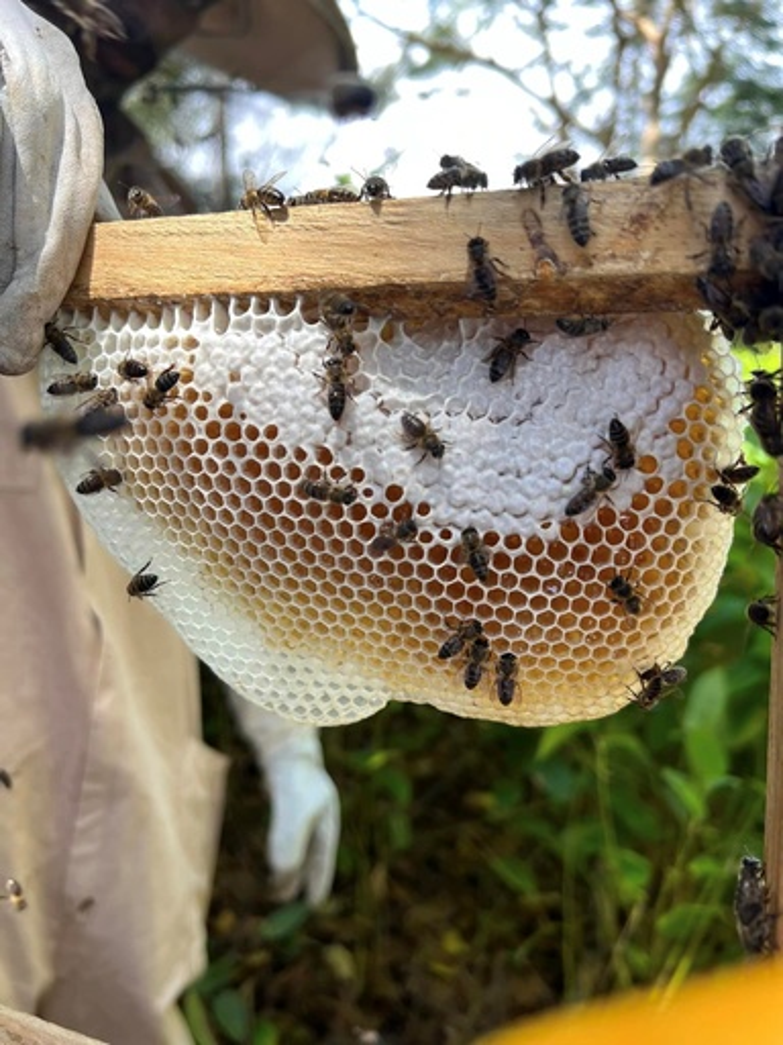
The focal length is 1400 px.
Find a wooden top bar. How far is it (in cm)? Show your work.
Location: (427, 250)
Edge pixels: (78, 274), (757, 231)
Size in pixels = sqrt((757 - 78)**2 + (274 - 231)**2) = 680 px
Physical size ~ 20.5 cm
Distance = focal length * physical size / size in pixels = 1400 * 20.5 / 680 = 42.2 cm
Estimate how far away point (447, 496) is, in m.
0.451
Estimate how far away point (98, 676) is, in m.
0.594
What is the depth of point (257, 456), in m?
0.464
